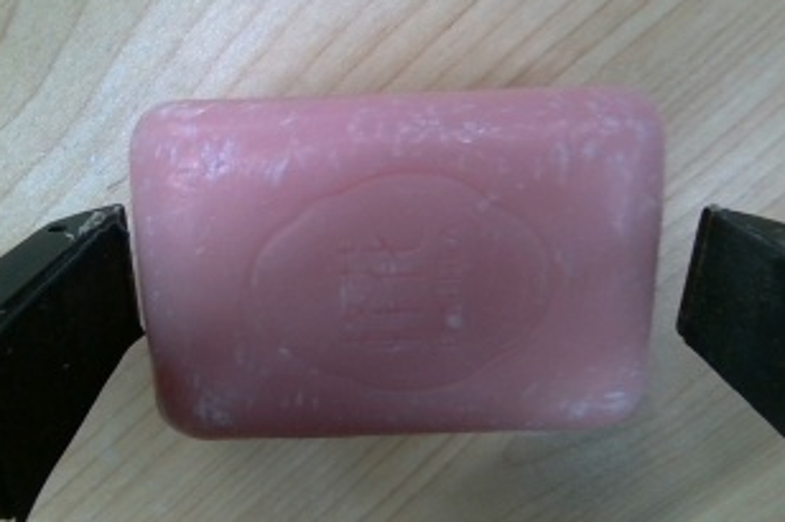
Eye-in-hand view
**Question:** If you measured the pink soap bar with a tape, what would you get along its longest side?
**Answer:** 6.6 centimetres

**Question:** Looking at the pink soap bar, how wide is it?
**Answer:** 4.3 centimetres

